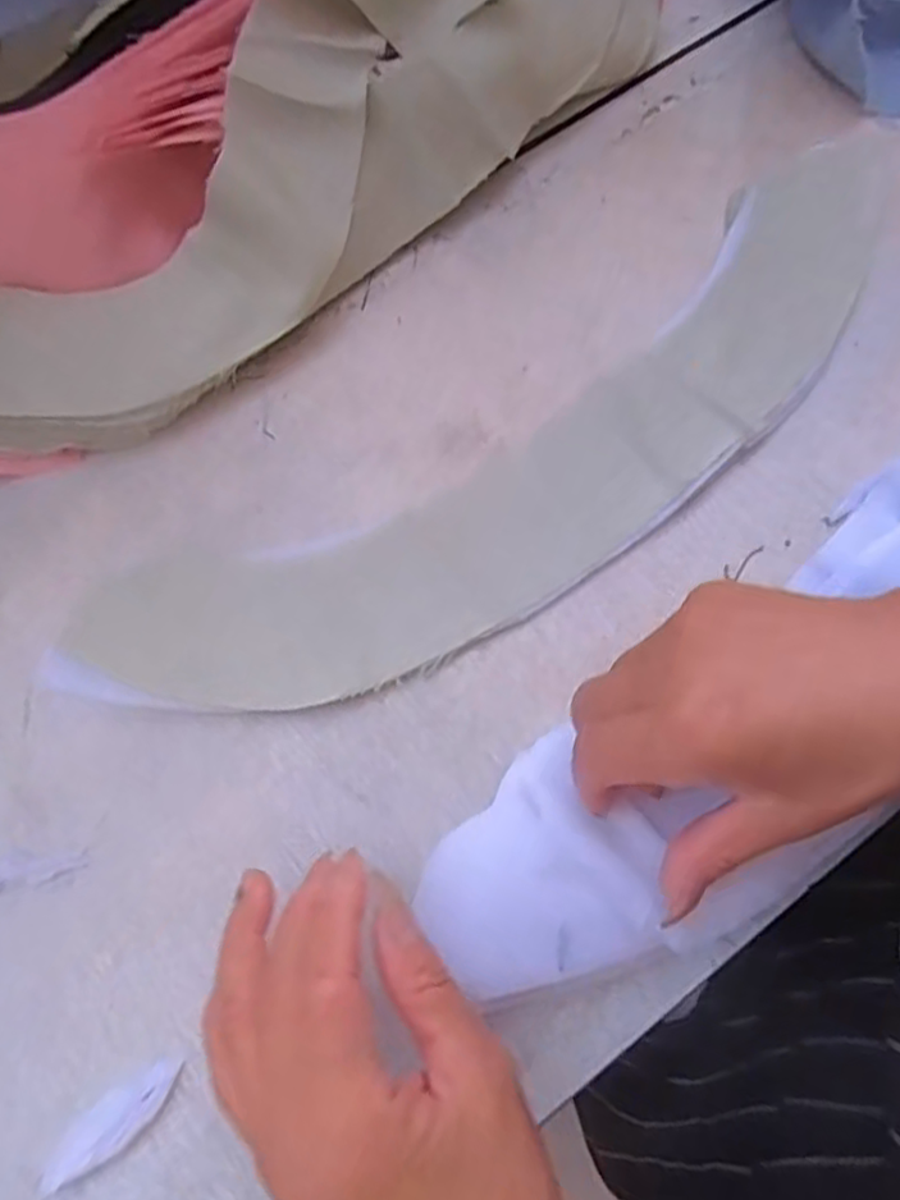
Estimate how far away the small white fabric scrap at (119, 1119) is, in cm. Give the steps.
Endpoints: (38, 1188), (183, 1064)
Real span ≈ 6.7 cm
Span in the image = √((183 − 38)² + (1188 − 1064)²) = 191 px
Focal length ≈ 780 px
Depth = focal length × real span / span in the image = 780 × 6.7 / 191 = 27.4 cm
